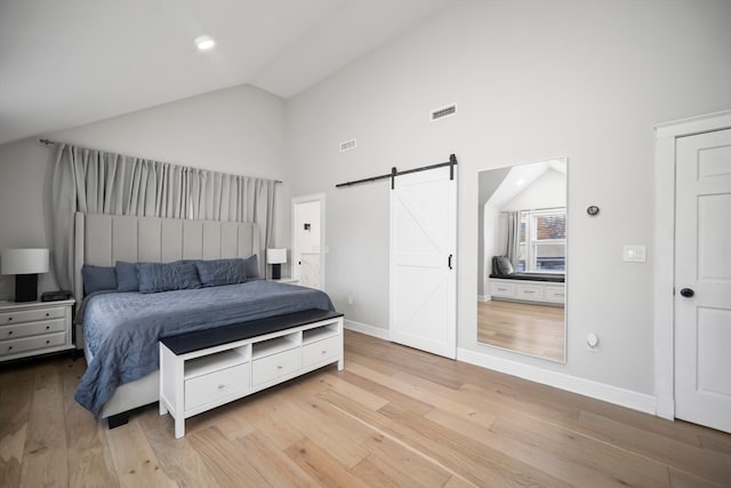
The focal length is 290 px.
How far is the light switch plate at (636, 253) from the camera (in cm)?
224.6
